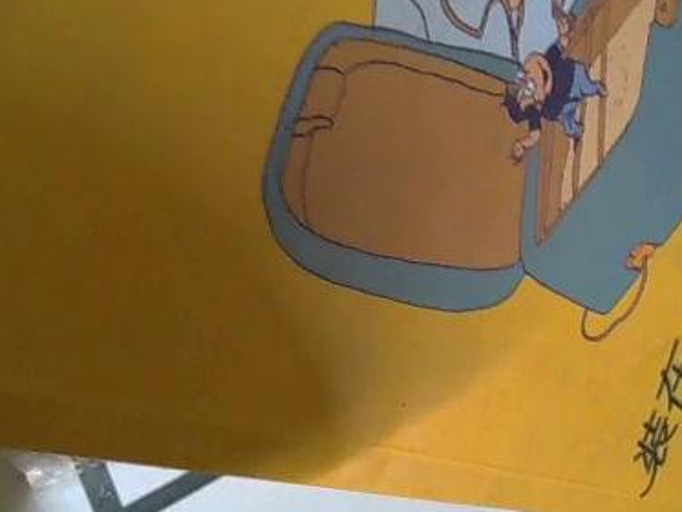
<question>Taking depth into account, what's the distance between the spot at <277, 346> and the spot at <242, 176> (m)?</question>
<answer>approx. 0.025 m</answer>
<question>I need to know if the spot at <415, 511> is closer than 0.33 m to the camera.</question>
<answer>yes</answer>
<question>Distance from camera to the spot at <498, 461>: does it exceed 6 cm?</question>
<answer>yes</answer>
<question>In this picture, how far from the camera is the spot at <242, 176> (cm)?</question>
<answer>approx. 9.0 cm</answer>
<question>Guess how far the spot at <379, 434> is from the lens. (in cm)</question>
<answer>approx. 11.6 cm</answer>
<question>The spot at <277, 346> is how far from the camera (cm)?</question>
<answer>approx. 10.0 cm</answer>
